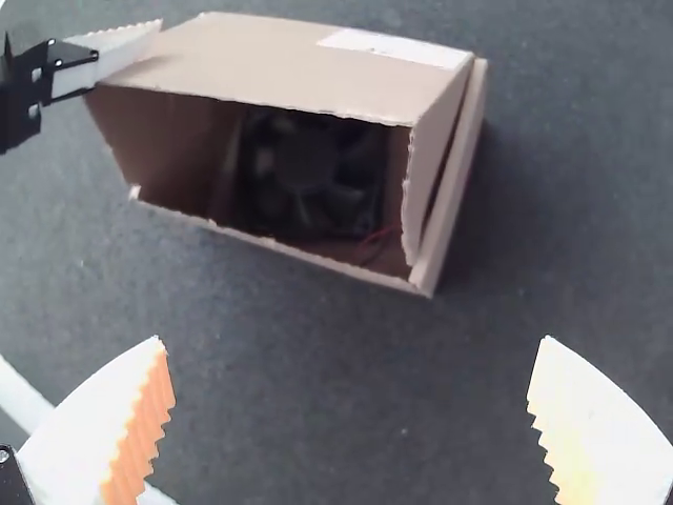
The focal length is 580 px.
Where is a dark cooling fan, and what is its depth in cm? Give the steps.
Pixel: (311, 167)
Endpoints: (240, 169), (381, 185)
Size in the image = √((381 − 240)² + (185 − 169)²) = 142 px
Real size ≈ 9.5 cm
Depth = focal length × real size ÷ size in the image = 580 × 9.5 ÷ 142 = 38.8 cm
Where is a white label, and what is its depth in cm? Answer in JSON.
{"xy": [449, 58], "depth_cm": 27.8}
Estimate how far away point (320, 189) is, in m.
0.362
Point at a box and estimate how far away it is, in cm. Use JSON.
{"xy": [174, 116], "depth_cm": 32.9}
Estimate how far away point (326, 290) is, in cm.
37.2
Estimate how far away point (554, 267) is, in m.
0.343
